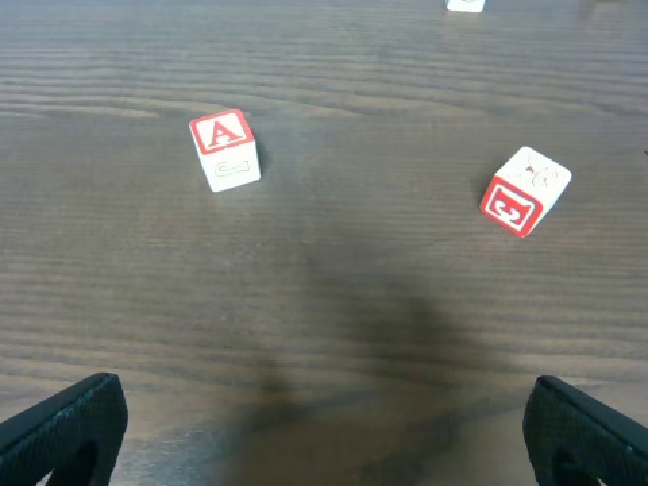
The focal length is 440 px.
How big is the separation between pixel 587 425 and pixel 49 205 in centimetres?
27.0

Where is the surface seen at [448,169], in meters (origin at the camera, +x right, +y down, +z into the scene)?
(0.076, -0.045, 0.267)

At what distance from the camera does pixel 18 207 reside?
245 millimetres

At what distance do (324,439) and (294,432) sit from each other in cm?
1.3

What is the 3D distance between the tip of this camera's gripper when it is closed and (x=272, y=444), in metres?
0.100

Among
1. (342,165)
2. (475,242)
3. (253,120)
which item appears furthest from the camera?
(253,120)

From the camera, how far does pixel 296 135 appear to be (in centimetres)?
28.1

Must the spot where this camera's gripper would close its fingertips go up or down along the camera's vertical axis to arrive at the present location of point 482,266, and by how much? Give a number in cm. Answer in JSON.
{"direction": "up", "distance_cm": 2.2}

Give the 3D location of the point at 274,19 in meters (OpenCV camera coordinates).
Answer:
(-0.040, -0.183, 0.357)

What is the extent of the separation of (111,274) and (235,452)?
110mm

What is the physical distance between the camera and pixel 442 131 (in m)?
0.285

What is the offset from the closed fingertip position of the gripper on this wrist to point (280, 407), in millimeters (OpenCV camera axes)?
(-17, 37, 93)

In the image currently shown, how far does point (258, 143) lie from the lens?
0.908ft

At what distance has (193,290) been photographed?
8.60 inches

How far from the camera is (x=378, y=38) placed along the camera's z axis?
1.127ft

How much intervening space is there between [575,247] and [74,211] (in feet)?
0.910

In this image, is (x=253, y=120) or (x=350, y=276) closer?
(x=350, y=276)

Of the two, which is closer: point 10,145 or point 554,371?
point 554,371

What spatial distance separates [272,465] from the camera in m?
0.175

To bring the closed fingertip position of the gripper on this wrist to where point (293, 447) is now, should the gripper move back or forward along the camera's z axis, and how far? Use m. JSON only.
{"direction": "forward", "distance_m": 0.084}

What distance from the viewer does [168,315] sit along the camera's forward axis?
21.1 centimetres

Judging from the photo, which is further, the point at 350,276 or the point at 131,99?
the point at 131,99

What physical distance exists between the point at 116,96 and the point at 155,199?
102 millimetres

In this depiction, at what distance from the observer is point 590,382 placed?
0.196 meters

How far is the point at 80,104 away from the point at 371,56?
21.0cm

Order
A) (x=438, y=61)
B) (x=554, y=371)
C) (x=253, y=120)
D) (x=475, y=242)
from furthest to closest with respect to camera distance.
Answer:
(x=438, y=61), (x=253, y=120), (x=475, y=242), (x=554, y=371)

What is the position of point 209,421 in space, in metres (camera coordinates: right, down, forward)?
(-0.048, 0.075, 0.184)
